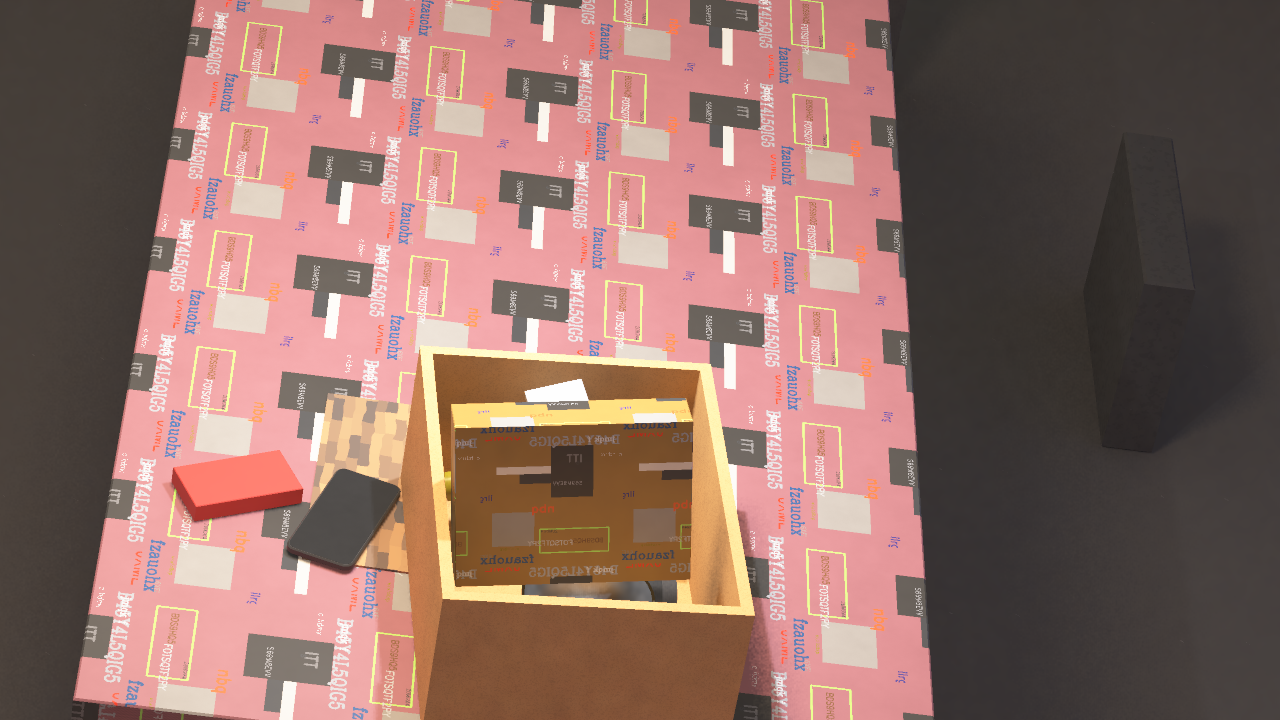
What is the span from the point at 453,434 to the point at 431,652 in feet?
0.694

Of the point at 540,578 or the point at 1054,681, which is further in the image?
the point at 1054,681

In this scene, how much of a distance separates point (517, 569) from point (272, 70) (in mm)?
1070

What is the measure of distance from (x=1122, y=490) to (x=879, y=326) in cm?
146.8

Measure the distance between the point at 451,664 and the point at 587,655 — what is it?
0.427 feet

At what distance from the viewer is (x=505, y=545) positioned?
434.1cm

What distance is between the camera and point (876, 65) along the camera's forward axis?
542.7 centimetres

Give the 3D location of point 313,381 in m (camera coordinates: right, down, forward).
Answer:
(-0.346, 0.023, 4.750)

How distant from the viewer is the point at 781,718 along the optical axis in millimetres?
4420

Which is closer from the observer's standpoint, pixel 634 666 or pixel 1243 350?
pixel 634 666

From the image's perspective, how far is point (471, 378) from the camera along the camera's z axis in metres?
4.553

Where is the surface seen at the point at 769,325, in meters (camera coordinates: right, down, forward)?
(0.143, -0.038, 4.956)

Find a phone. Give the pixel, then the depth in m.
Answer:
[343,519], 4.553 m

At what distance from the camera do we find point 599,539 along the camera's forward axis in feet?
14.268

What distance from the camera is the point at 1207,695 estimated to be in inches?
237.42

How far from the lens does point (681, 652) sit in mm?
4287

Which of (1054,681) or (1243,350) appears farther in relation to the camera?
(1243,350)

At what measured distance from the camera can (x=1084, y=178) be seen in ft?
23.029
